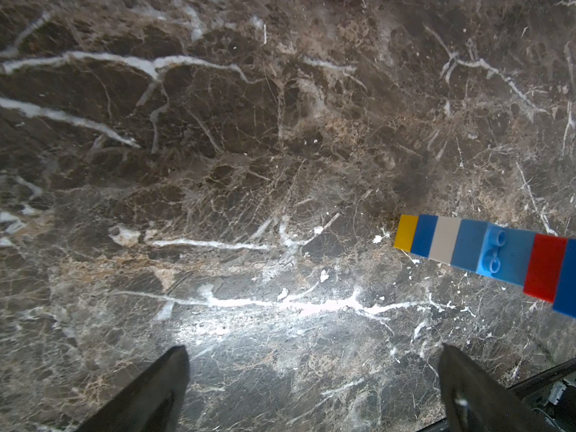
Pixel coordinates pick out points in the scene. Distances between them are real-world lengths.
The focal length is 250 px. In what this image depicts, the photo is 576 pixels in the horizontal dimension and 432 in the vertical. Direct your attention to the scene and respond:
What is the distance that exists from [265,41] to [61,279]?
7.89 inches

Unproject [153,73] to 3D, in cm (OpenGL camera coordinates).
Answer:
(-8.5, 8.6, -17.3)

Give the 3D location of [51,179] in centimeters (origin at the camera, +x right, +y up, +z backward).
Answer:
(-13.8, 2.0, -16.3)

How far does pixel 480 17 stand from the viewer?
9.82 inches

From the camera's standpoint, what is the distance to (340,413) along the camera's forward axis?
0.794 ft

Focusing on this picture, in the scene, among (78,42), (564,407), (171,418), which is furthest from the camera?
(564,407)

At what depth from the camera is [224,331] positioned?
0.201 m

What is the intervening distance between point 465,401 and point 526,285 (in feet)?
0.302

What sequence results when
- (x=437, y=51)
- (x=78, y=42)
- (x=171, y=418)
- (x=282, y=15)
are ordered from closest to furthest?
(x=171, y=418)
(x=78, y=42)
(x=282, y=15)
(x=437, y=51)

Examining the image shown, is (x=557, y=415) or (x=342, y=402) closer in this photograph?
(x=342, y=402)

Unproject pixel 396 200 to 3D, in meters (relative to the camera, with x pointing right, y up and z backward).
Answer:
(0.107, 0.014, -0.238)

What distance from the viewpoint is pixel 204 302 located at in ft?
0.639

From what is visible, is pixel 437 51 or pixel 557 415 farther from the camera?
pixel 557 415

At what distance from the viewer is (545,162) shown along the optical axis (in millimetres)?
305

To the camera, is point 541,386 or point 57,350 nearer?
point 57,350

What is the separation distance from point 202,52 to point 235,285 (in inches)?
6.19

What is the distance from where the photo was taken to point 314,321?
0.223 meters

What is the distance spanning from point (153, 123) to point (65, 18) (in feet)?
0.213

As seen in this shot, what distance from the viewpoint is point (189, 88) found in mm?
179

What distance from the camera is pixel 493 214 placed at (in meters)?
0.283

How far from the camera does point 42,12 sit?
15.6 centimetres

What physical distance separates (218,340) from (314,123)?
17.9 cm

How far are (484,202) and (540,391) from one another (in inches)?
11.91
